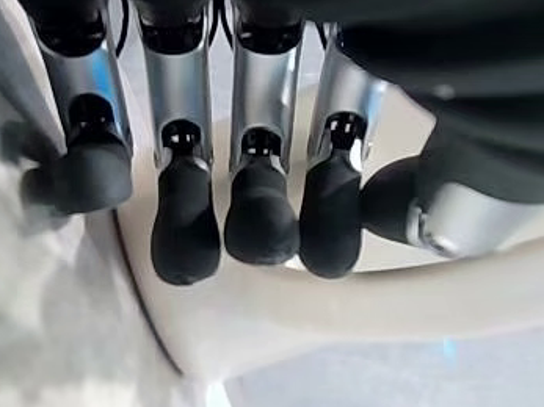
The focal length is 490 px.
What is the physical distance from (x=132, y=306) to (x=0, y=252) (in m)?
0.078

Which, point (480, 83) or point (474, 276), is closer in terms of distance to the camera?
point (480, 83)

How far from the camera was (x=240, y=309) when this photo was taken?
0.567ft

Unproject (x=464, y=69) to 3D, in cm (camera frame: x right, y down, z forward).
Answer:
(2.5, -1.7, 6.7)

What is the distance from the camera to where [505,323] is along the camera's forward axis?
0.150 meters

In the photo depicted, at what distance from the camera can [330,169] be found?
12.5 centimetres

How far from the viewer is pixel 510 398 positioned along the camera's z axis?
0.412 m

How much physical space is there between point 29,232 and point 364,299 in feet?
0.319

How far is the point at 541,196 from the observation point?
0.091 m

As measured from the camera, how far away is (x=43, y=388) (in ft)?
0.294

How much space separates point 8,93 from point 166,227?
4.9cm

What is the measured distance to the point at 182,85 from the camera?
12.6 centimetres

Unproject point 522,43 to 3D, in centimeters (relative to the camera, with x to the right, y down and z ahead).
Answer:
(2.9, -1.9, 6.1)

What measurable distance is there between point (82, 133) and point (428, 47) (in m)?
0.080

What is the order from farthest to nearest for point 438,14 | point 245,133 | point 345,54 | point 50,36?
point 245,133 > point 50,36 > point 345,54 > point 438,14

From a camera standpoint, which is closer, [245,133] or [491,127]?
[491,127]

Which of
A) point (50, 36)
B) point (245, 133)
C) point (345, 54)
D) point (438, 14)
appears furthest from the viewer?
point (245, 133)

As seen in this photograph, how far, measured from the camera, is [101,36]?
0.106 metres

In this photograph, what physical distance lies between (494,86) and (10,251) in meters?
0.087

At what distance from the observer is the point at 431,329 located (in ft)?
0.496

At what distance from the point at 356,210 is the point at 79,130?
70 mm

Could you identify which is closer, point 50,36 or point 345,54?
point 345,54

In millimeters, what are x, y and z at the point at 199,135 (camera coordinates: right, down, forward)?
(-21, -19, 137)
